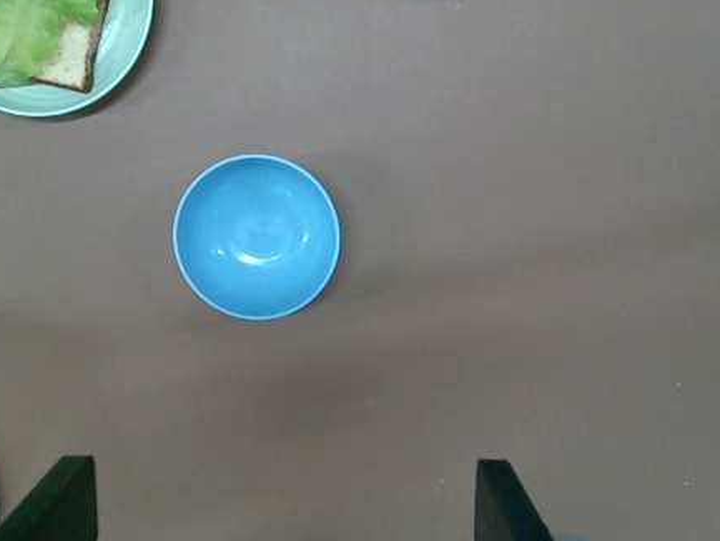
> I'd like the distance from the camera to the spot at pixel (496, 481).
about 14.0 centimetres
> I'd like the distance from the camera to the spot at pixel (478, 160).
about 56.9 centimetres
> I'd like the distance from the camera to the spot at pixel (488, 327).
about 59.7 centimetres
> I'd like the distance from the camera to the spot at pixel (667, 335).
about 60.5 centimetres
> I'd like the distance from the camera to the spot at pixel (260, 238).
about 56.4 centimetres
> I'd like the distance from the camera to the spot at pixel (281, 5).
about 53.8 centimetres
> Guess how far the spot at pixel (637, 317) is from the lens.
about 60.1 centimetres
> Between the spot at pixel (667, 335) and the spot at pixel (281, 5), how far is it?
about 45.5 centimetres
